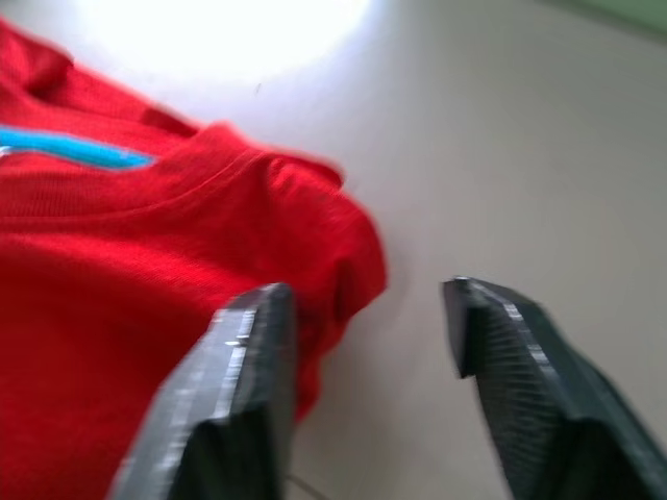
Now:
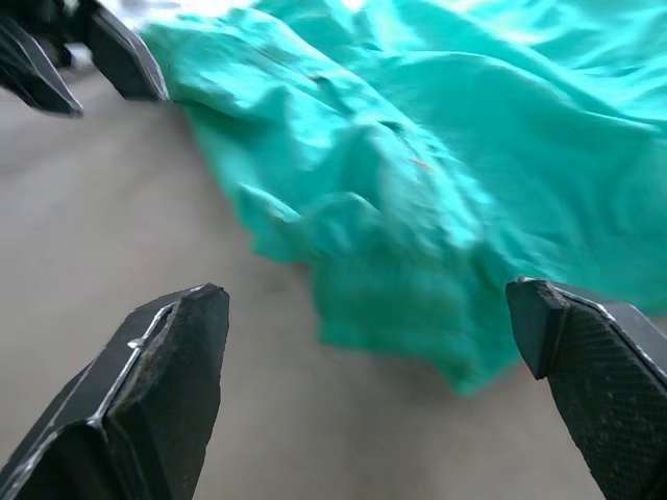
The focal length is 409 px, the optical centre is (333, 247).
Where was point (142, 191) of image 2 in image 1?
out of view
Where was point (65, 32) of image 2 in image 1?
out of view
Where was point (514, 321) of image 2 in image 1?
on the gripper
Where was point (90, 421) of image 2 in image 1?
on the gripper
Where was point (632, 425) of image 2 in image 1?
on the gripper
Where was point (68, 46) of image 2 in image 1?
out of view
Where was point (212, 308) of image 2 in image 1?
on the gripper
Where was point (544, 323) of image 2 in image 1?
on the gripper
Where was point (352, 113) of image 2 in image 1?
out of view
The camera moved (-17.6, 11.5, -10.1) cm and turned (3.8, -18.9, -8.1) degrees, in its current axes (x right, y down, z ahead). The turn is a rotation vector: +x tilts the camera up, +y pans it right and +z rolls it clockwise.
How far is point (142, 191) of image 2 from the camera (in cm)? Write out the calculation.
In image 1: out of view, so can't triangulate
Depth ≈ 23.1 cm
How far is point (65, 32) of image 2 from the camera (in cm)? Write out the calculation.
In image 1: out of view, so can't triangulate
Depth ≈ 21.3 cm
